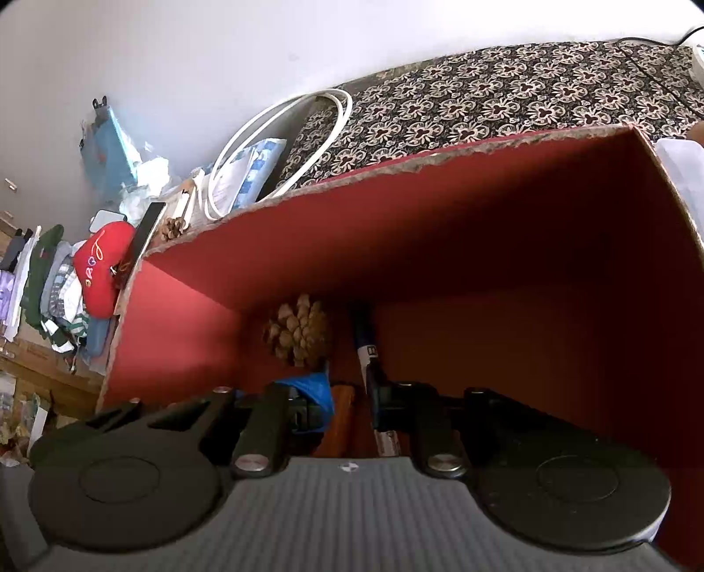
How wide does the pine cone measure?

Something like 0.047 m.

For my depth test, please say which of the red plush heart and the pen is the farther object.

That's the red plush heart.

